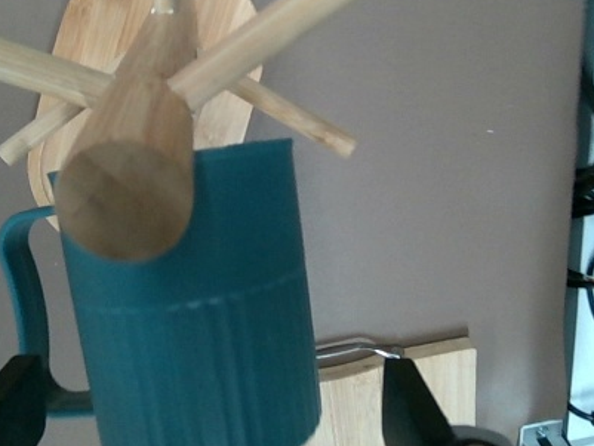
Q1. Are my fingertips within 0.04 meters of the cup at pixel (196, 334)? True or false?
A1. false

